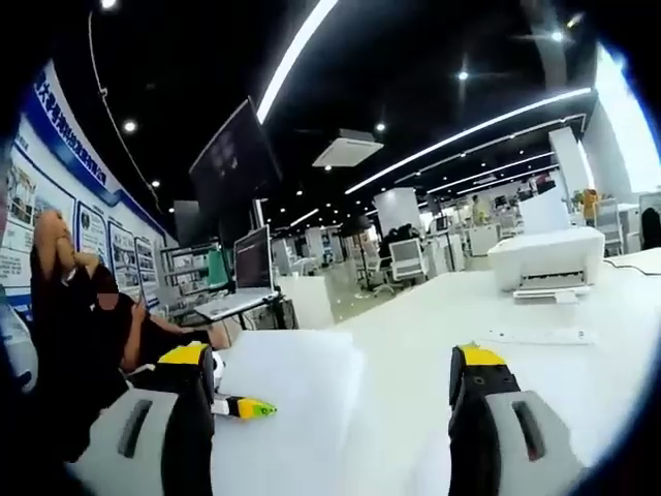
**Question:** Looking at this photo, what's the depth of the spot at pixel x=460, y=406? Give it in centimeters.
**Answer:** Approx. 5.2 cm.

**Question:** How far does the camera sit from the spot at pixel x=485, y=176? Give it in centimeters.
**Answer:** Approx. 453.7 cm.

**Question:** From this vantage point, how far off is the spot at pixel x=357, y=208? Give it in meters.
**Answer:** Approx. 5.599 m.

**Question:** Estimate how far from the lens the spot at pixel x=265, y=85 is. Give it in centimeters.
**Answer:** Approx. 150.5 cm.

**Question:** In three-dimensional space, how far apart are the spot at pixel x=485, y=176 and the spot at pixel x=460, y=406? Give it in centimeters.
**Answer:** Approx. 644.2 cm.

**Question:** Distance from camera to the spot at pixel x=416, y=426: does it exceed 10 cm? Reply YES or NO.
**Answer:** YES.

